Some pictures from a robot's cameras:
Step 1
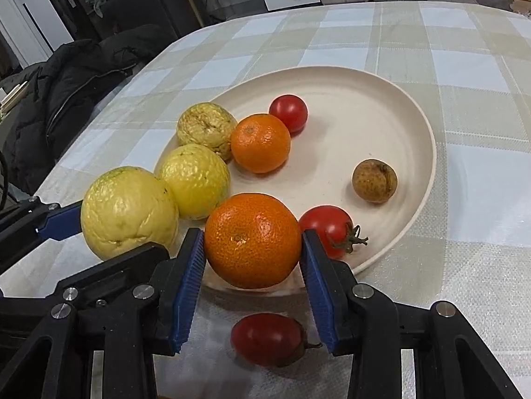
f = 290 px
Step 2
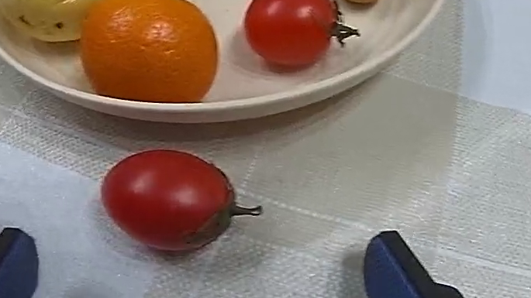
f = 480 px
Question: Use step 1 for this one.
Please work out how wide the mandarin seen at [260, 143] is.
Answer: 0.040 m

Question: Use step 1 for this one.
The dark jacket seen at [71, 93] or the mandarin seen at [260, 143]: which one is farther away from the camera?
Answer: the dark jacket

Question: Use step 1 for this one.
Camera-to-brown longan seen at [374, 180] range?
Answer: 0.143 m

